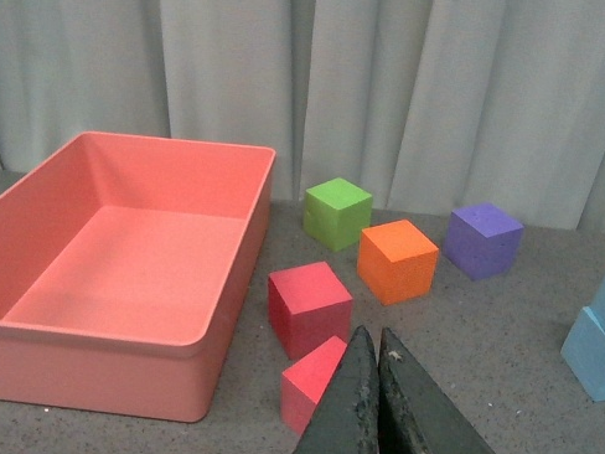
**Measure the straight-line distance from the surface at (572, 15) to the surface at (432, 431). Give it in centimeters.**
Close to 59.5cm.

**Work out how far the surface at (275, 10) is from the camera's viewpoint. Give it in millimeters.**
Depth: 575mm.

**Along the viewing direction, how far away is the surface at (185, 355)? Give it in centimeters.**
The depth is 32.8cm.

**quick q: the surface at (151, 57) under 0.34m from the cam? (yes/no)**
No

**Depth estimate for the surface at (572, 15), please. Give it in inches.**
I'd say 20.9in.

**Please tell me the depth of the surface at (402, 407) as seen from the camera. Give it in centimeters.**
It's roughly 7.4cm from the lens.

